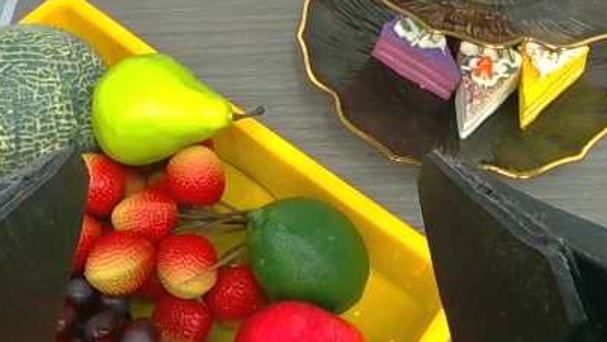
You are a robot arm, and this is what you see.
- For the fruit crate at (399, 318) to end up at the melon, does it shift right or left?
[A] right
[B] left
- B
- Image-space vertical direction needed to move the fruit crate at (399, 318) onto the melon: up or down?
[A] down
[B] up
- B
